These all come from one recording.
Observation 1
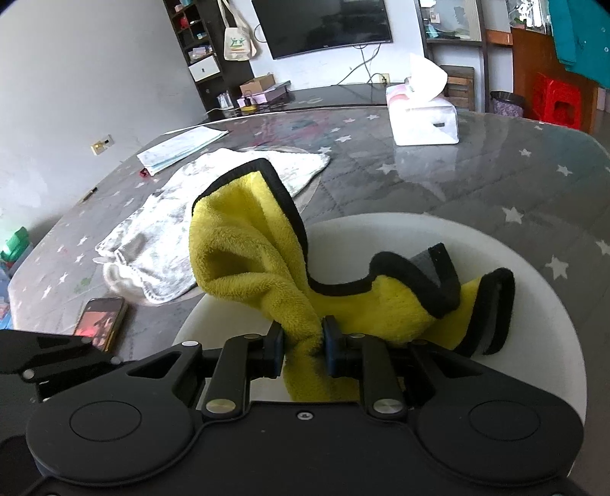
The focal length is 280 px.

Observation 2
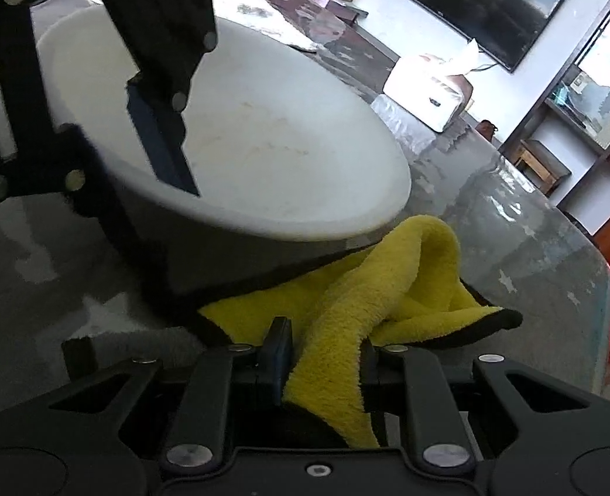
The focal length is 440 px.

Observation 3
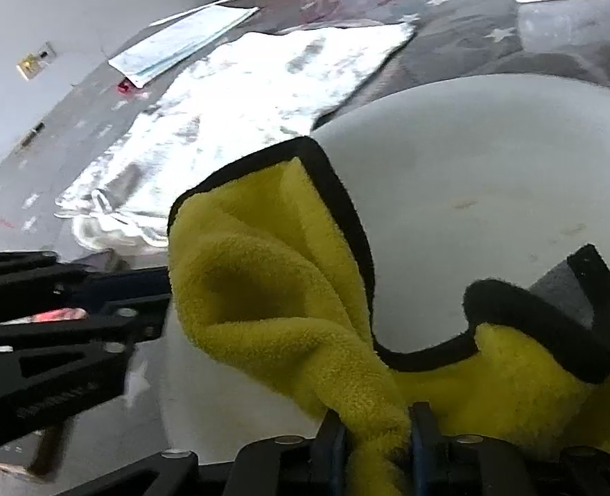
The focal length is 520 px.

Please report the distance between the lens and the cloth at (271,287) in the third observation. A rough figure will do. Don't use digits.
fifteen centimetres
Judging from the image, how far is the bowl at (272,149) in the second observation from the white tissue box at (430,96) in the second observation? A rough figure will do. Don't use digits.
thirty-one centimetres
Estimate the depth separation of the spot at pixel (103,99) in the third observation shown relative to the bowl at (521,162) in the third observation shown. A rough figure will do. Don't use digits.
forty-nine centimetres
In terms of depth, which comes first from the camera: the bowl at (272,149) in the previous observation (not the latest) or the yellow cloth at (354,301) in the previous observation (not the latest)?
the yellow cloth
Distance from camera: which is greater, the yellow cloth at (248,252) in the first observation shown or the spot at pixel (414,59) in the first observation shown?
the spot at pixel (414,59) in the first observation shown
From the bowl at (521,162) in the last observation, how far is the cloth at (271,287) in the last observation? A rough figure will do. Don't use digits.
fifteen centimetres
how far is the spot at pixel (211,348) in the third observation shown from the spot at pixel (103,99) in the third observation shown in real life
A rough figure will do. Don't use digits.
sixty-nine centimetres
